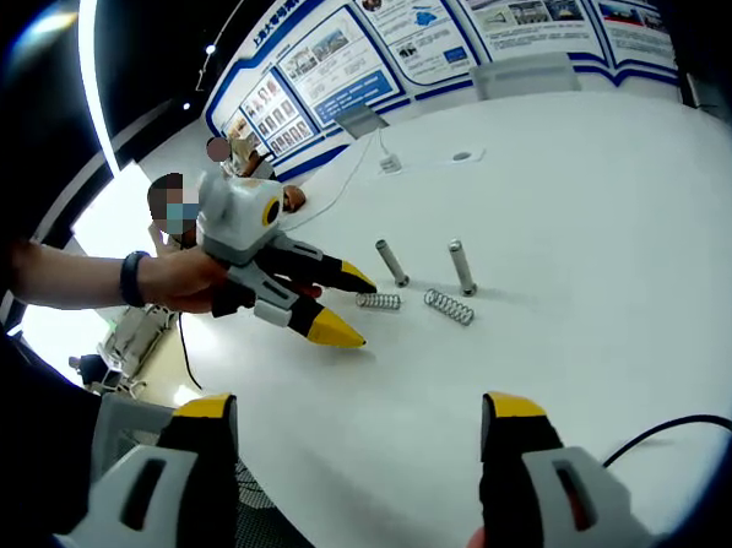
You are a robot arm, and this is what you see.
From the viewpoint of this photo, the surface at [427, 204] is 14.8 in away.
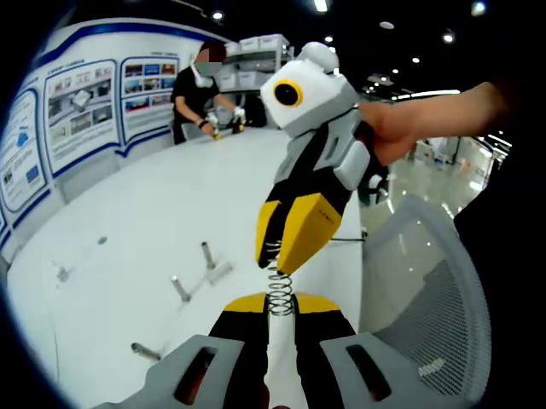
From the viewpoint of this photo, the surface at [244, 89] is 74.3 in away.
